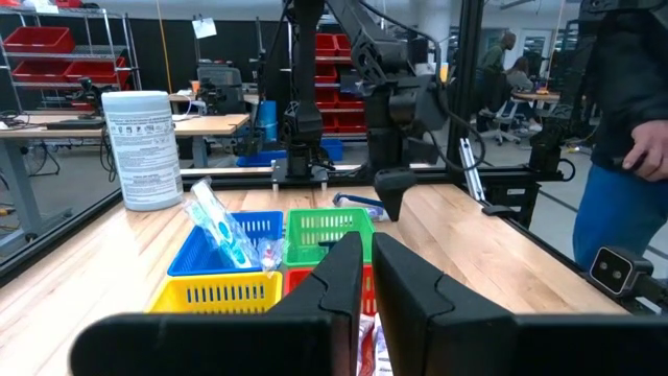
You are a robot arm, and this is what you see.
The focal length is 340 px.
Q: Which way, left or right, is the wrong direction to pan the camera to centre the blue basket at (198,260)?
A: Right
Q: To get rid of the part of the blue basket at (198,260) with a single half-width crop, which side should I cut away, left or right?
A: Left
